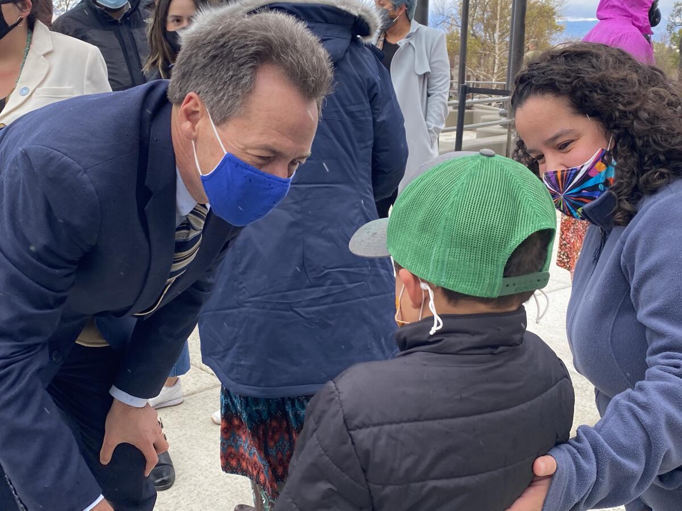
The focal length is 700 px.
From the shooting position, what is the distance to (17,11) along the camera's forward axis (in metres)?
2.72

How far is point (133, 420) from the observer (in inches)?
81.9

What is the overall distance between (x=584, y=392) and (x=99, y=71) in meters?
2.98

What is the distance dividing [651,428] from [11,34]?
105 inches

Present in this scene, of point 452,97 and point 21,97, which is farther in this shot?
point 452,97

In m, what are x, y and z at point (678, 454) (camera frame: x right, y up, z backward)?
(0.70, -0.42, -1.46)

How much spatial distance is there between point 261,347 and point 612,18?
338 cm

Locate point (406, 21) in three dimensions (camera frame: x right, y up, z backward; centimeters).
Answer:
(45, 161, -480)

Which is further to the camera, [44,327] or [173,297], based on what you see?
[173,297]

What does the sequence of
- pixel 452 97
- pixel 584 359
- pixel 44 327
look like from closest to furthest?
1. pixel 44 327
2. pixel 584 359
3. pixel 452 97

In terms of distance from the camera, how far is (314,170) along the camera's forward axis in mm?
2459

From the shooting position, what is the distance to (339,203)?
8.20 ft

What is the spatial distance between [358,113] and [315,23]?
35cm

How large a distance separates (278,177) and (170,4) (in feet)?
7.04

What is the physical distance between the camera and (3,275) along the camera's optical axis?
1.45 meters

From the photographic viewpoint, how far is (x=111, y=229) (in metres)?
1.56

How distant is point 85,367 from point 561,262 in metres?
2.25

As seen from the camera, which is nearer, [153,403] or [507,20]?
[153,403]

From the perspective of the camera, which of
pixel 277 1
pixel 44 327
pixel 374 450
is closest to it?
pixel 374 450

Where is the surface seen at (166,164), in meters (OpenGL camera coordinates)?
(-0.41, 0.21, -1.63)

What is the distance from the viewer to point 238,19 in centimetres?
173

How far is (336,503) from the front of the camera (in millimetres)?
1257

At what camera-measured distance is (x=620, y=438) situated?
139 centimetres
